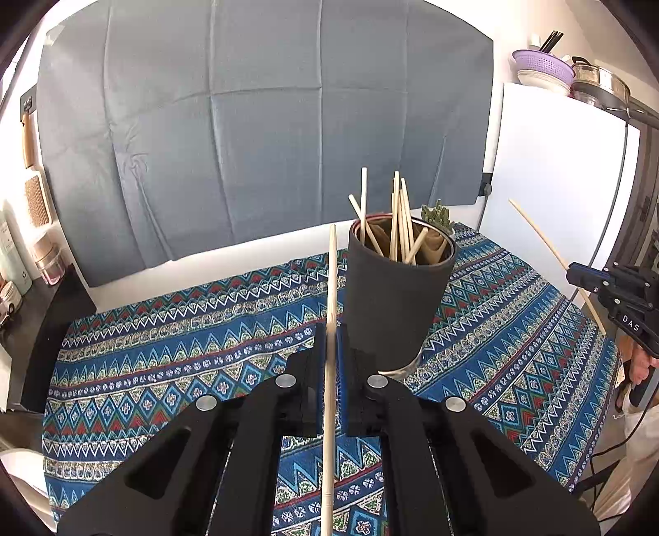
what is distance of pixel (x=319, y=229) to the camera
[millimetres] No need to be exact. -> 576
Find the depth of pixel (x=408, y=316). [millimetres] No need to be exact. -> 222
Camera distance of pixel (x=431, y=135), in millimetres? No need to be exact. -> 552
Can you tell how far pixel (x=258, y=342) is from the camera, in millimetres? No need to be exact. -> 319
